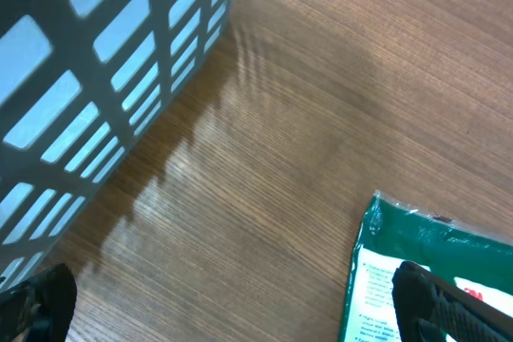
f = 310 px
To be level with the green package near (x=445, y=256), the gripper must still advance 0.113 m.
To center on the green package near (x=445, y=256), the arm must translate right.
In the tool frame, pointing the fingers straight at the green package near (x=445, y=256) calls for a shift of 0.162 m to the right and 0.091 m down.
